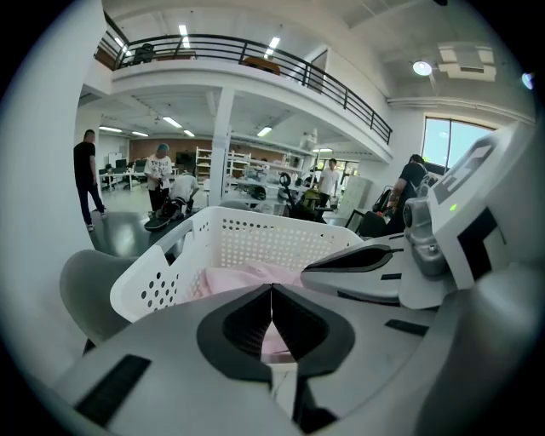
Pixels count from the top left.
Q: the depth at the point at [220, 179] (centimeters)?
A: Estimated at 231.8 cm.
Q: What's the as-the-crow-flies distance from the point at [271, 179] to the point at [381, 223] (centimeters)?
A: It comes to 214.3 cm.
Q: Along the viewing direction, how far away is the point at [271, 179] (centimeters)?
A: The point at [271, 179] sits about 268.2 cm away.
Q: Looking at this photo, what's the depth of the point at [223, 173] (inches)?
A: Estimated at 92.4 in.
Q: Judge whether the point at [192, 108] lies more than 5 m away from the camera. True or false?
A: False
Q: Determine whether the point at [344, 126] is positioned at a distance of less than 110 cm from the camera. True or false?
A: False
